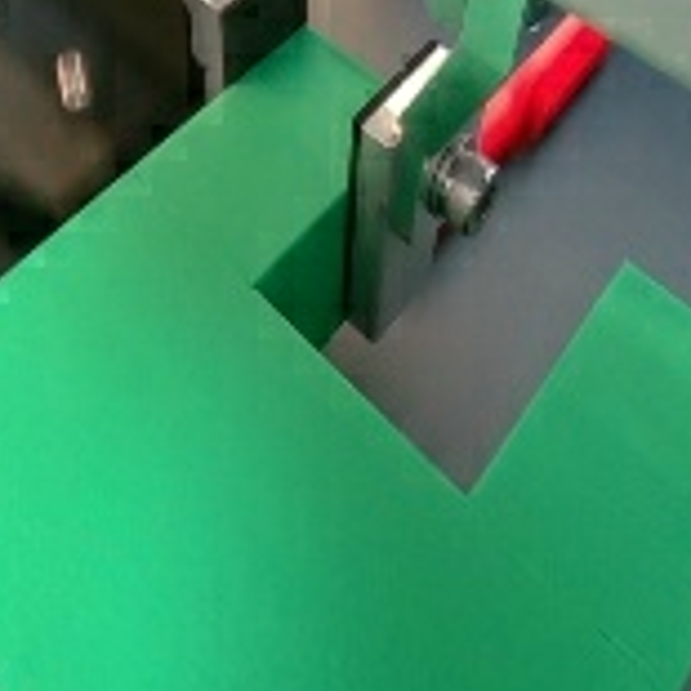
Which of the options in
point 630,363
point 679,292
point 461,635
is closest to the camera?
point 461,635

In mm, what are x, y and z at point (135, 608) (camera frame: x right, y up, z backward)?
(-27, -25, -87)

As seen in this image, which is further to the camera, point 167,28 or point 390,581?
point 167,28

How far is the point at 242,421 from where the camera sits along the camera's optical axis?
0.100 m

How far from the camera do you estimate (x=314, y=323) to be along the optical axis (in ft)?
0.444

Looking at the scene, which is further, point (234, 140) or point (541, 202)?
point (541, 202)

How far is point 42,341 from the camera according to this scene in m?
0.104

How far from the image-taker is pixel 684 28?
0.067m

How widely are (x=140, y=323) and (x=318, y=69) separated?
57 millimetres

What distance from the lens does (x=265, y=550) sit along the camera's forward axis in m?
0.092

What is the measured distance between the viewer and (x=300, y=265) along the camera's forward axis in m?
0.122

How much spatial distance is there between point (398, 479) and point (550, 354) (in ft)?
0.296

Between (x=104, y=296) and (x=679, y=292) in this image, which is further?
(x=679, y=292)

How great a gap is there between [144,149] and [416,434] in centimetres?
9.9

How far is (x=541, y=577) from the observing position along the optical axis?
0.314ft

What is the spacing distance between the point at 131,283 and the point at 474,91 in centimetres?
6.1

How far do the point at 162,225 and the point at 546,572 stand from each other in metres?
0.073

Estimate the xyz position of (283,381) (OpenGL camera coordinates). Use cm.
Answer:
(-1.0, -0.4, -10.4)

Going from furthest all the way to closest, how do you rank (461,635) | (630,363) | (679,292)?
(679,292) → (630,363) → (461,635)

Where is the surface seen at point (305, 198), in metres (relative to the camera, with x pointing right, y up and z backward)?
(-0.007, 0.019, -0.122)

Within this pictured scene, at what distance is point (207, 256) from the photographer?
114mm

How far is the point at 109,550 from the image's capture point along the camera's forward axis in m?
0.090

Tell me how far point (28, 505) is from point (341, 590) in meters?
0.044
